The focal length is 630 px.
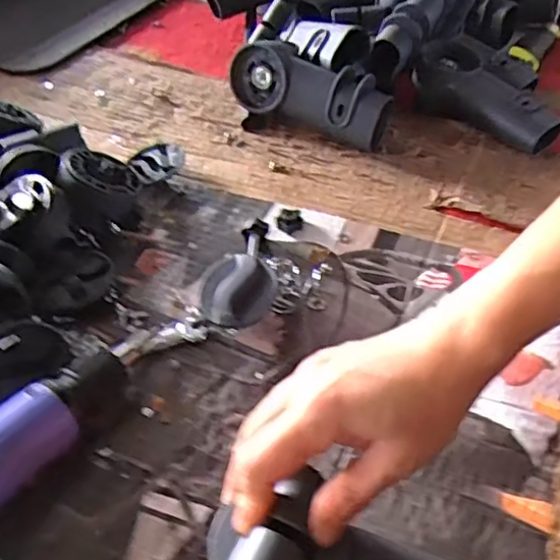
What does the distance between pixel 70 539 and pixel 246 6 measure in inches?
25.47

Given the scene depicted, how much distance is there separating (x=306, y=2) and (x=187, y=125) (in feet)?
0.851

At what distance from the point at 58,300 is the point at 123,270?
5.8 centimetres

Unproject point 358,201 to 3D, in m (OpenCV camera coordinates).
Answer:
(0.069, -0.068, 0.543)

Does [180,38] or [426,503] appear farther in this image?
[180,38]

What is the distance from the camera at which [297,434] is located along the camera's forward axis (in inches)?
10.87

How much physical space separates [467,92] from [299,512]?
1.557 ft

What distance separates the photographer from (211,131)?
2.105 ft

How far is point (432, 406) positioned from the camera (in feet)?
0.900

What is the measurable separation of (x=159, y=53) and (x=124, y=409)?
516 millimetres

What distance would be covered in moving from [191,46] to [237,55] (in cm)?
21.4

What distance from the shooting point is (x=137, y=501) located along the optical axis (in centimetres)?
36.2

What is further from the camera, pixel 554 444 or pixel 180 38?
pixel 180 38

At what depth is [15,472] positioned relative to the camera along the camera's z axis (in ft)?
1.143

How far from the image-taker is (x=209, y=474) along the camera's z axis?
375 mm

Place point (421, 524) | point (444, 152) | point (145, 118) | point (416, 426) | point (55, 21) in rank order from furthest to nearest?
point (55, 21), point (145, 118), point (444, 152), point (421, 524), point (416, 426)

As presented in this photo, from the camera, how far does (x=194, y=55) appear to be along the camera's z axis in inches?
31.25

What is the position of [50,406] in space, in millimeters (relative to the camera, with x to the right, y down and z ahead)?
(-127, 70, 366)

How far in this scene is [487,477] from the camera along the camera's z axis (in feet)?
1.189

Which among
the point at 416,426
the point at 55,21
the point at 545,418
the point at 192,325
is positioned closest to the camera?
the point at 416,426

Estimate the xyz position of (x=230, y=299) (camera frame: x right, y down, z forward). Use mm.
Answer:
(-33, 13, 439)

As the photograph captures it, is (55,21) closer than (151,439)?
No

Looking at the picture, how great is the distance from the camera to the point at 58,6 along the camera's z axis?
3.137ft
